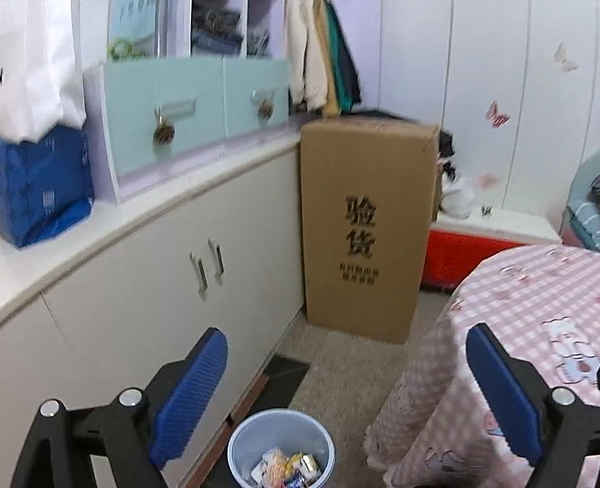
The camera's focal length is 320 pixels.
How far off is the spot at (x=403, y=62) from whoever took this picture? I need it in cm. Reply in plain English. -> About 134.8 cm.
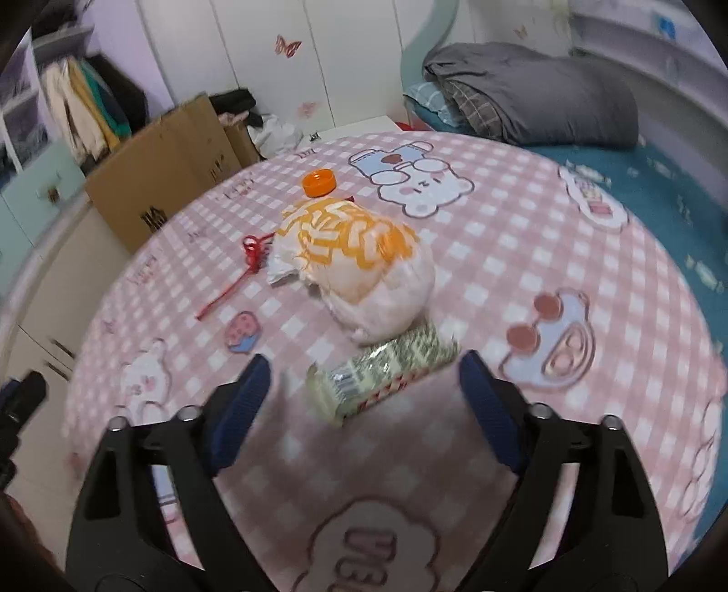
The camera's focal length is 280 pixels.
How far off is the spot at (x=178, y=378) from whoever took this picture? I need it in cm. Reply in plain English. -> About 14.2 cm.
